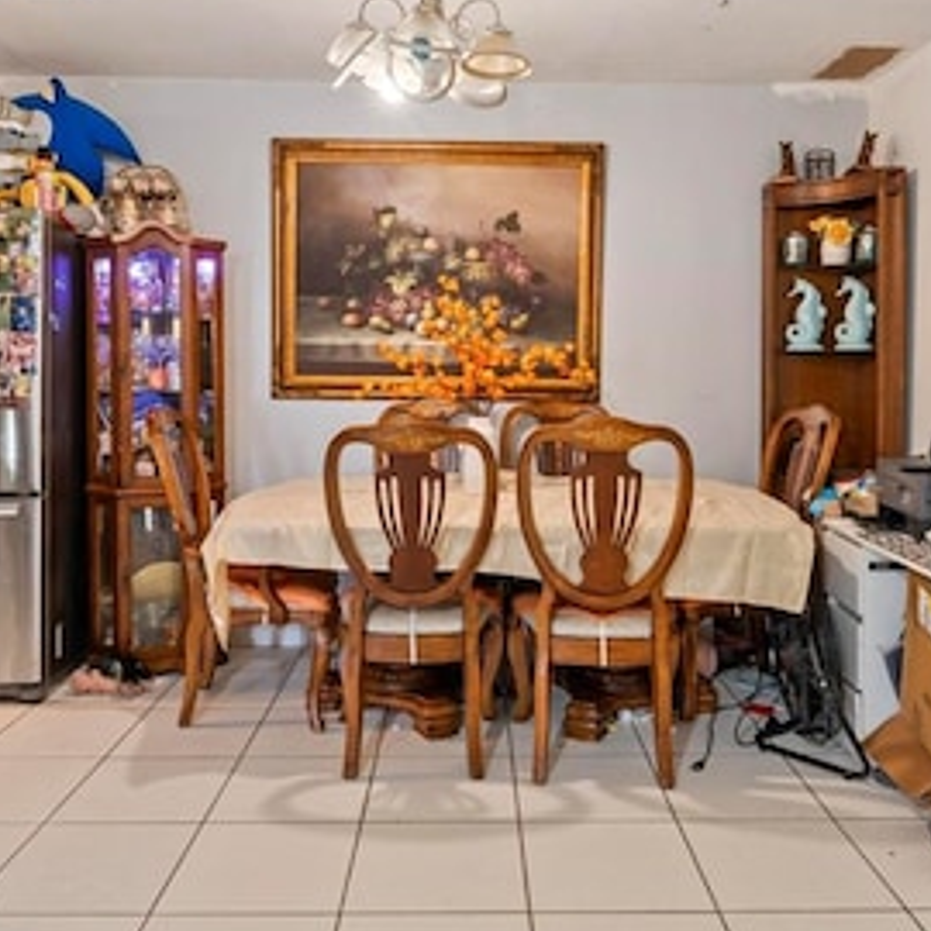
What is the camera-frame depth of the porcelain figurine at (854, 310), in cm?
391.8
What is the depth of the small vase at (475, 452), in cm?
335.2
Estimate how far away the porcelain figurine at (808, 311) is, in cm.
399.4
